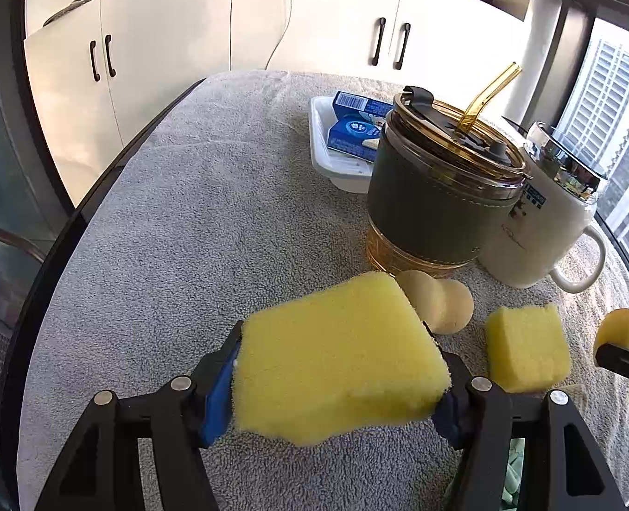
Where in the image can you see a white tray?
(337, 166)

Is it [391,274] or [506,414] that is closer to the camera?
[506,414]

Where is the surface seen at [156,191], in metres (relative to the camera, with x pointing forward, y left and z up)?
(0.237, 0.150, 0.060)

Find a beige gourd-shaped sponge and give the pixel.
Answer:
(439, 303)

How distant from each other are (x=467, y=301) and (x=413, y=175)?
0.277ft

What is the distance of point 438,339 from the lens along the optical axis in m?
0.166

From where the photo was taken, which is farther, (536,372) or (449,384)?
(536,372)

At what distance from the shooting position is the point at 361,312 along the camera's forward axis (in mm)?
93

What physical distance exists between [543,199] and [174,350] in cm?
25.3

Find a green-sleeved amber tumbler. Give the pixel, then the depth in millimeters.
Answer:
[443,189], 118 millimeters

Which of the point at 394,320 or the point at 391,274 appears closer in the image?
the point at 394,320

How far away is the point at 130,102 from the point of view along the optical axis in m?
0.599

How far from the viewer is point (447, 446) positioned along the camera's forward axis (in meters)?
0.121

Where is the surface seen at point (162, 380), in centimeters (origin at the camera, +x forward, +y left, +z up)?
(13.5, 8.7, -7.1)

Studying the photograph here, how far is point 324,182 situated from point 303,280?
11.3 centimetres

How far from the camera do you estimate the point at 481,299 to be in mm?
187

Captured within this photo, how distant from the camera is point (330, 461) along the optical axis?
117mm

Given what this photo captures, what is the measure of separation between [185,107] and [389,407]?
46.1 cm

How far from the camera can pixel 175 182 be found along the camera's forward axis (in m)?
0.246

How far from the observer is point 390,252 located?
0.558 feet

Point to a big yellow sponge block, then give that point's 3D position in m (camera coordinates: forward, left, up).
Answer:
(337, 361), at (0.080, -0.006, -0.031)
